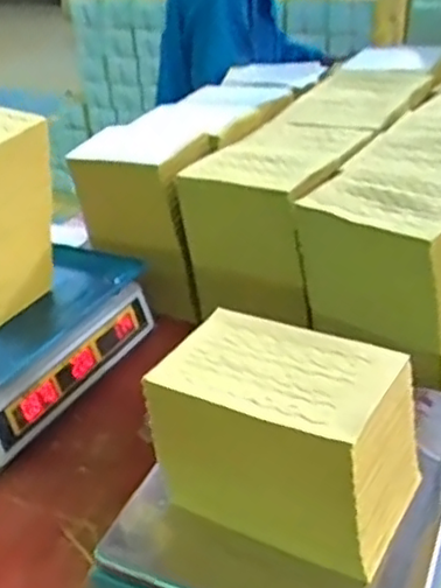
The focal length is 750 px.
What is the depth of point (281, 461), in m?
0.52
